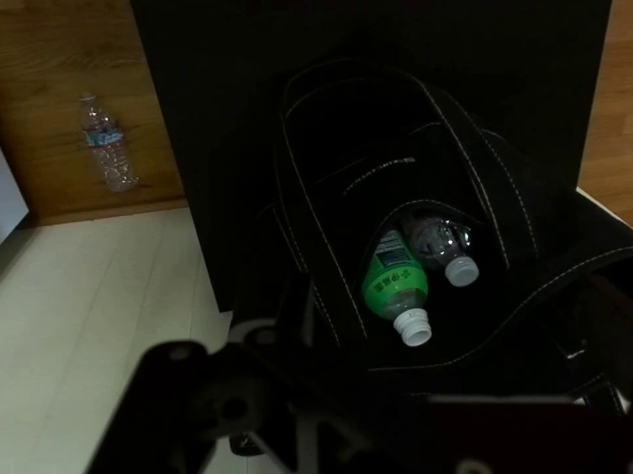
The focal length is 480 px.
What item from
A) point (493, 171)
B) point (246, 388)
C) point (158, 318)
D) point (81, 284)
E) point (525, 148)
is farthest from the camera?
point (81, 284)

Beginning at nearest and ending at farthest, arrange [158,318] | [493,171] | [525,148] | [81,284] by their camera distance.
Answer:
[493,171] → [525,148] → [158,318] → [81,284]

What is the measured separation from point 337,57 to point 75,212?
2.540 feet

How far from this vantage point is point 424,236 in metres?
0.440

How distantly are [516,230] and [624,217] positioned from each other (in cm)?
109.6

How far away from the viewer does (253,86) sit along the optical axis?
1.874 ft

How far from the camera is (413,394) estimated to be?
0.415 m

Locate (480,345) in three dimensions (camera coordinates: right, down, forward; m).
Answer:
(0.146, 0.097, 0.422)

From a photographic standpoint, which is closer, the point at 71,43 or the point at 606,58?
the point at 71,43

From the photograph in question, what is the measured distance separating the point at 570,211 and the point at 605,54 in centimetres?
79.3

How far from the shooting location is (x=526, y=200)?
0.462 metres

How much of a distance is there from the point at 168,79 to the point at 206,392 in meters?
0.516

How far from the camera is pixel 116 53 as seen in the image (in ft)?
3.056

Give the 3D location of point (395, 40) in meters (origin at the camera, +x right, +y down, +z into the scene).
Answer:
(0.093, -0.230, 0.560)

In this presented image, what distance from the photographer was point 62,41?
91.3cm

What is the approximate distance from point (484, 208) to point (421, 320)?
112mm

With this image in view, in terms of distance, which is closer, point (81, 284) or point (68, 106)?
point (81, 284)

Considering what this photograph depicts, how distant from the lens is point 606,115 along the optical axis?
110.3 cm

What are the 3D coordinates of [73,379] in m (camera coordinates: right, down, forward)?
(-0.326, 0.193, 0.678)

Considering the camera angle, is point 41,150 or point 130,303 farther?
point 41,150

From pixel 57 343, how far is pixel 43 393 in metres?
0.095

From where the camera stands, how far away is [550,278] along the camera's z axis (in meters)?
0.378

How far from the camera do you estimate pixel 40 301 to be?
2.769ft
